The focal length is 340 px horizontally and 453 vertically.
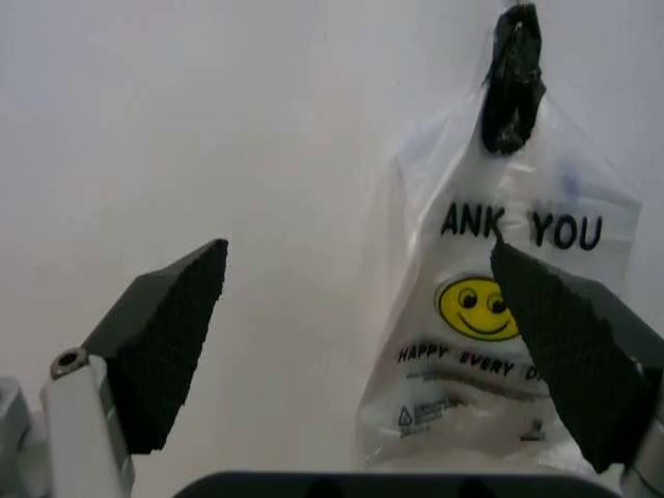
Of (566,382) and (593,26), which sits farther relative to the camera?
(593,26)

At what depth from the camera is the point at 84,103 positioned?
1.125ft

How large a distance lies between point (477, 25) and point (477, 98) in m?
0.064

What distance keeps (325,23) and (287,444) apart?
0.401m

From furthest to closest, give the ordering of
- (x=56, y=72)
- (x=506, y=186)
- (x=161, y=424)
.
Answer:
(x=506, y=186)
(x=56, y=72)
(x=161, y=424)

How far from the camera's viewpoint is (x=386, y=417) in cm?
43.3

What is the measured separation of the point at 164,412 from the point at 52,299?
0.406m

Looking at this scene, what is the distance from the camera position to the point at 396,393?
438mm

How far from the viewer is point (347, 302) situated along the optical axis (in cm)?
42.7

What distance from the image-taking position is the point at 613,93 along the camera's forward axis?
409 mm

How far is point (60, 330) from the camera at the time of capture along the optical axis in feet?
1.281

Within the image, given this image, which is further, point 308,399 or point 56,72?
point 308,399

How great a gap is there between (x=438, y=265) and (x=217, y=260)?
0.356 metres

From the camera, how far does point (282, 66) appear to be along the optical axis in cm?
35.9

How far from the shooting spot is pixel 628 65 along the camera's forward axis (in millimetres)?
404

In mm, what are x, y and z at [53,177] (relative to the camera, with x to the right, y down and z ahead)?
(-294, -58, 354)

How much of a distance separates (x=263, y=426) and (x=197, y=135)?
292mm

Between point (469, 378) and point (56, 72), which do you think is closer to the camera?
point (56, 72)

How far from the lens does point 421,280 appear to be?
1.391 feet

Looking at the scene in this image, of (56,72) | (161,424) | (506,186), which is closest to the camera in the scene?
(161,424)

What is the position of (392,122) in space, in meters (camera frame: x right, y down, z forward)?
(0.074, -0.110, 0.385)

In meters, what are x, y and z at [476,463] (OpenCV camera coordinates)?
(0.216, 0.232, 0.485)

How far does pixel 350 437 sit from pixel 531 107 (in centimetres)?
38.8
